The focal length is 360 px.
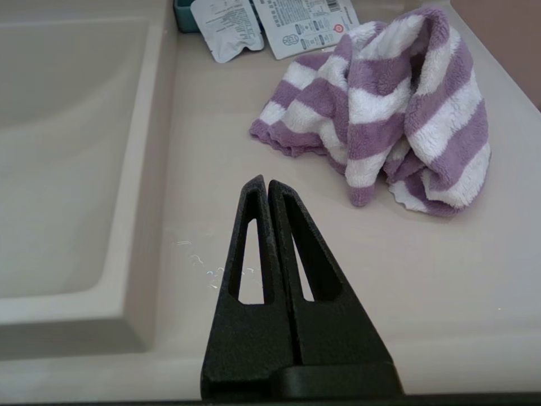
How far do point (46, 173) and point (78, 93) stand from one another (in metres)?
0.103

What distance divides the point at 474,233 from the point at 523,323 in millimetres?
71

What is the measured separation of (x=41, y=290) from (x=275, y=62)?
330 mm

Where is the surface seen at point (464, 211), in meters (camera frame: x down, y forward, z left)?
(0.007, 0.306, -0.157)

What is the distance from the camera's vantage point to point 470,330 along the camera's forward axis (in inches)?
9.76

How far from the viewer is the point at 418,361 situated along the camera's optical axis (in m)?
0.234

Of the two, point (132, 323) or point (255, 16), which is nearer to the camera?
point (132, 323)

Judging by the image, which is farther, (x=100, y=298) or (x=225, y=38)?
(x=225, y=38)

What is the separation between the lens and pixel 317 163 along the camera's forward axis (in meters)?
0.334

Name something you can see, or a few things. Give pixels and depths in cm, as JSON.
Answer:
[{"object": "towel", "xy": [377, 107], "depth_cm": 27.2}]

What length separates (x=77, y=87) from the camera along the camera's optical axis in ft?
1.308

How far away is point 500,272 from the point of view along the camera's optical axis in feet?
0.900

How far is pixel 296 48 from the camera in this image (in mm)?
418

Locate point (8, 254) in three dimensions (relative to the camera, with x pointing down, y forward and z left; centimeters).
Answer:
(4.7, 31.2, 24.0)

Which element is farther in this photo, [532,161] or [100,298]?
[532,161]

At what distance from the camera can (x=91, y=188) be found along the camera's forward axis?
337 millimetres

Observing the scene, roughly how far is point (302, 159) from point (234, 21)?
199mm

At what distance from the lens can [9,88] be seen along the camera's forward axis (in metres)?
0.395
